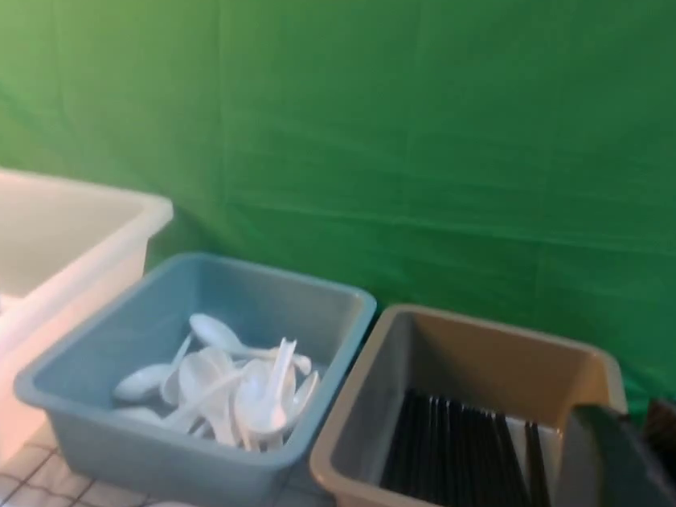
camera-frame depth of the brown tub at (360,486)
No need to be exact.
Measured from the camera, the brown tub at (360,486) is 20 inches away.
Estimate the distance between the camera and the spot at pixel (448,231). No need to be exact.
The photo places the spot at pixel (448,231) at a depth of 29 inches.
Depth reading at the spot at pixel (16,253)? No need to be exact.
The distance from the camera to the spot at pixel (16,253) comes out to 32 inches.
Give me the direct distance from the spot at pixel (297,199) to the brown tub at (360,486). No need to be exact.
The brown tub at (360,486) lies at a distance from the spot at pixel (297,199) of about 14 inches.
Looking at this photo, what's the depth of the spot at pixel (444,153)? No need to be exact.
The spot at pixel (444,153) appears at a camera distance of 28 inches.
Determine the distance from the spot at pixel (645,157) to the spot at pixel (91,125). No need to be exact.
The direct distance between the spot at pixel (645,157) and the spot at pixel (91,125) works out to 23 inches.
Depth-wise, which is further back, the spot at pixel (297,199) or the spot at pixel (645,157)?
Of the pair the spot at pixel (297,199) and the spot at pixel (645,157), the one farther out is the spot at pixel (297,199).
